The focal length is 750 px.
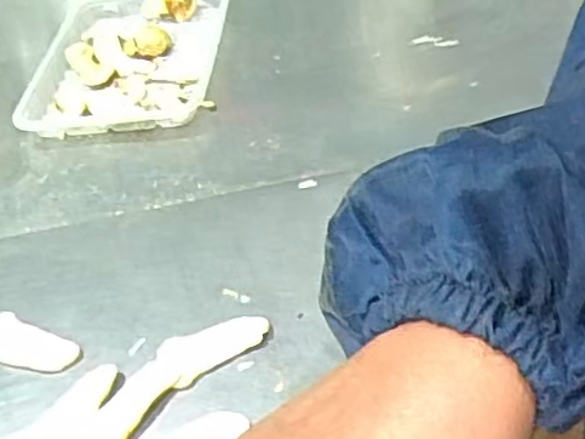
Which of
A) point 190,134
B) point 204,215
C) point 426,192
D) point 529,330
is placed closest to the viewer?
point 529,330

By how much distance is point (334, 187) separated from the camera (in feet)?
1.460

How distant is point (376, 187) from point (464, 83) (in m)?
0.281

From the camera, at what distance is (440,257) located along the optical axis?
0.233 metres

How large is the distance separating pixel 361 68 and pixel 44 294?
270 millimetres

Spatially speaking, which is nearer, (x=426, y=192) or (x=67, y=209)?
(x=426, y=192)

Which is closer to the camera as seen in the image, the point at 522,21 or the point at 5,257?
the point at 5,257

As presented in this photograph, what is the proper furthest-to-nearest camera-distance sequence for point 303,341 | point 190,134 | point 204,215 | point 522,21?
point 522,21 → point 190,134 → point 204,215 → point 303,341

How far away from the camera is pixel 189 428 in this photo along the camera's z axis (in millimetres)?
332

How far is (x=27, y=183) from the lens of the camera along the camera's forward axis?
19.60 inches

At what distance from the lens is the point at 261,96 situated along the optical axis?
20.80 inches

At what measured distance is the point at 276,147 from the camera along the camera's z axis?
48.4 cm

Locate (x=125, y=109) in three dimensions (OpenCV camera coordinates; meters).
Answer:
(-0.114, -0.075, 0.512)

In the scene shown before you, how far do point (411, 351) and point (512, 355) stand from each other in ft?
0.096

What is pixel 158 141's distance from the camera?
0.507 m

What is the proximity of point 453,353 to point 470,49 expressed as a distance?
37.5 cm

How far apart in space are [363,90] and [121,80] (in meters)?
0.180

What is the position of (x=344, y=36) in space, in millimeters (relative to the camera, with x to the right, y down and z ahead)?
(40, -140, 576)

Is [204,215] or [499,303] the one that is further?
[204,215]

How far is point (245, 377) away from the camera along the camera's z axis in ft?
1.155

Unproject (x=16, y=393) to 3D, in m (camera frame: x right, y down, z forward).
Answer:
(-0.136, 0.085, 0.366)

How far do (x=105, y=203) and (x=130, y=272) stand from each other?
0.237ft

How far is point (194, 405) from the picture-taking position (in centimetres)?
34.2
